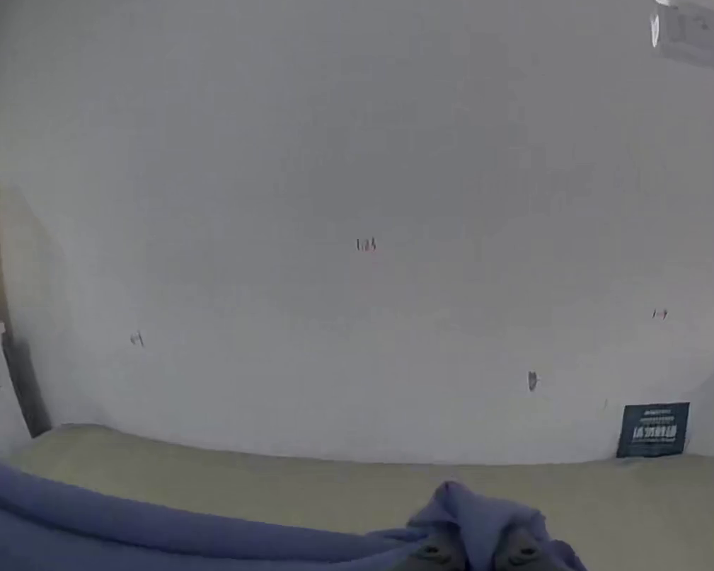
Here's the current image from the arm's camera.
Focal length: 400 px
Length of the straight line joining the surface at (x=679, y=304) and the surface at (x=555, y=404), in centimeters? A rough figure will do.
approx. 35 centimeters
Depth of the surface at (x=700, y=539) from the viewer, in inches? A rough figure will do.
approx. 15 inches
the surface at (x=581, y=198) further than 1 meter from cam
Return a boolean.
false
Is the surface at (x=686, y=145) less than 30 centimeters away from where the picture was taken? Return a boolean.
false
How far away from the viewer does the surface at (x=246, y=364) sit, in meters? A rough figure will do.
approx. 0.90 meters
